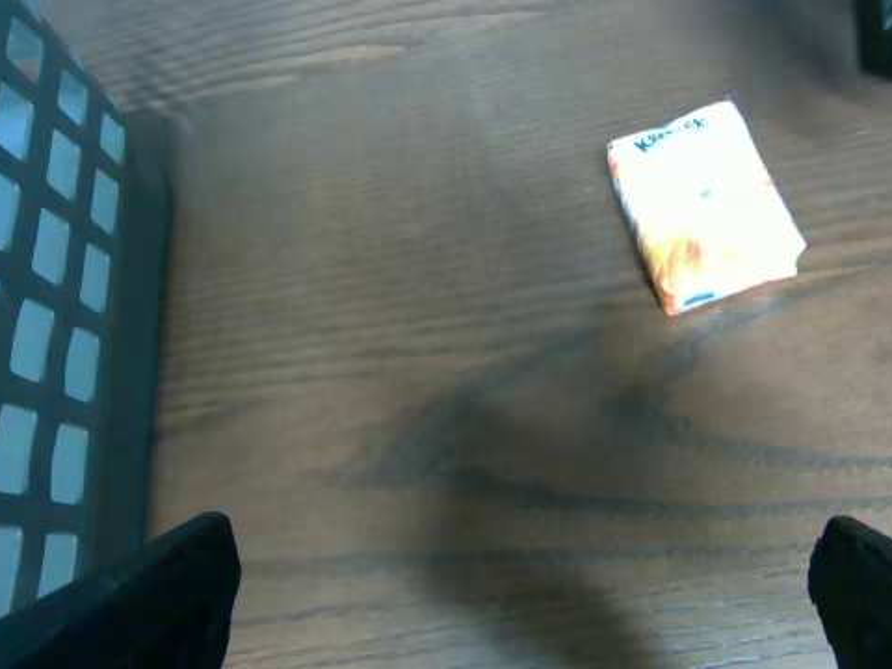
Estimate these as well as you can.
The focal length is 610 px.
Prompt: What's the distance between the gripper's fingertips and the soft plastic packet at <703, 203>?
Response: About 0.173 m straight-line.

